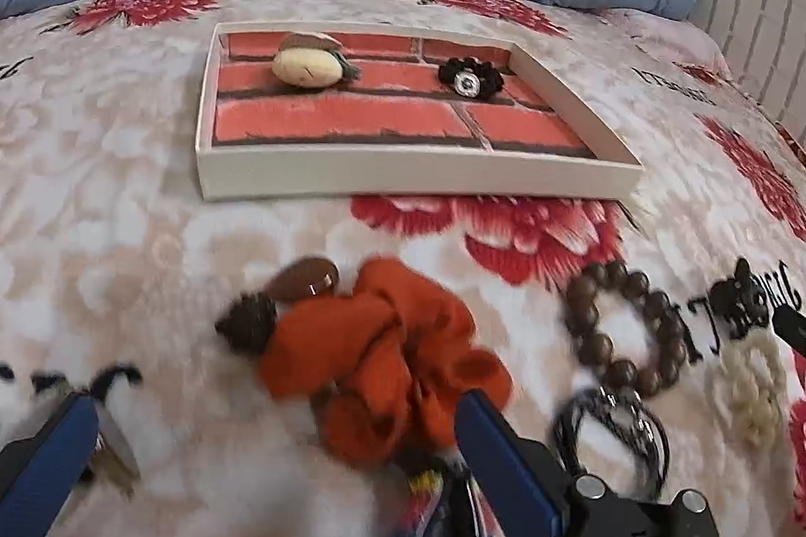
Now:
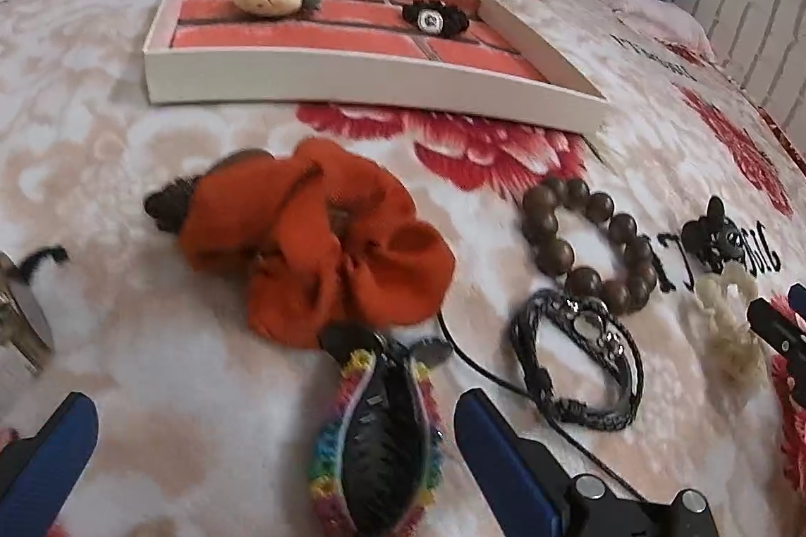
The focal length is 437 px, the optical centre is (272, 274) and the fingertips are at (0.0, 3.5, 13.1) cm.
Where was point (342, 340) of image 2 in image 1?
[411, 459]
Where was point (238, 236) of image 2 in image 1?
[320, 378]
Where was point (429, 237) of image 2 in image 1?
[490, 364]
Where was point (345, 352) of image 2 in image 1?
[414, 469]
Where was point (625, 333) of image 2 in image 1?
[655, 421]
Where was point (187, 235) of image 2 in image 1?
[264, 366]
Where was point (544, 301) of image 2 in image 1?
[586, 400]
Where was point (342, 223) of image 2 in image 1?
[408, 342]
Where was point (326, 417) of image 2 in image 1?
[398, 529]
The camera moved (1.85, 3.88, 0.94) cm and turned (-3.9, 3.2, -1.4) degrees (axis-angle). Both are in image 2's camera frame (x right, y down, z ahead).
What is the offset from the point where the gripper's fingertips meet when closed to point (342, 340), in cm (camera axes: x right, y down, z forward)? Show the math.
Match in image 1: (411, 459)
Lens distortion: too large to triangulate
Depth by eye ≈ 14.1 cm
Right of the camera = (x − centre x) × depth ÷ focal length = (342 − 272) × 14.1 ÷ 437 = 2.3 cm
Down from the camera = (y − centre y) × depth ÷ focal length = (340 − 274) × 14.1 ÷ 437 = 2.1 cm
From the fingertips = (right, down, depth) − fingertips = (2.3, 2.1, 14.1) − (0.0, 3.5, 13.1) = (2.3, -1.4, 1.0) cm
Between the fingers? maybe
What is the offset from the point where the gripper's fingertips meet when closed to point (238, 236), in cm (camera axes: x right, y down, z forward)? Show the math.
Match in image 1: (320, 378)
Lens distortion: small
Corrected for the turn = (320, 378) rotated by (3.9, -3.2, 1.4) degrees = (293, 347)
Parallax in y = 347 − 236 = 111 px
Pixels from centre = 347 − 274 = 73 px
Depth = (focal length × move down − pixels from centre × move ahead) ÷ parallax = (437 × 3.88 − 73 × 0.94) ÷ 111 = (1695.56 − 68.62) ÷ 111 = 1626.94 ÷ 111 = 14.7 cm
Right of the camera = (x − centre x) × depth ÷ focal length = (238 − 272) × 14.7 ÷ 437 = -1.1 cm
Down from the camera = (y − centre y) × depth ÷ focal length = (236 − 274) × 14.7 ÷ 437 = -1.3 cm
From the fingertips = (right, down, depth) − fingertips = (-1.1, -1.3, 14.7) − (0.0, 3.5, 13.1) = (-1.1, -4.8, 1.6) cm
Between the fingers? no
